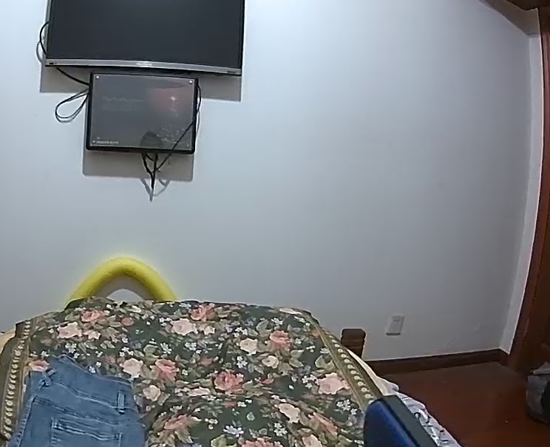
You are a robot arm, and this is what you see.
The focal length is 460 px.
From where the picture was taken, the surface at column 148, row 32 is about 5.1 ft away.
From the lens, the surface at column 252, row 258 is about 6.2 ft away.
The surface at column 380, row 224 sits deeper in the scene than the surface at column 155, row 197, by 1.1 ft.
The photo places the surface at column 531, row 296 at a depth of 7.5 ft.
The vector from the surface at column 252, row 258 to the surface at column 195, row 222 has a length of 0.9 ft.
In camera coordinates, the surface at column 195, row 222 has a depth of 5.8 ft.
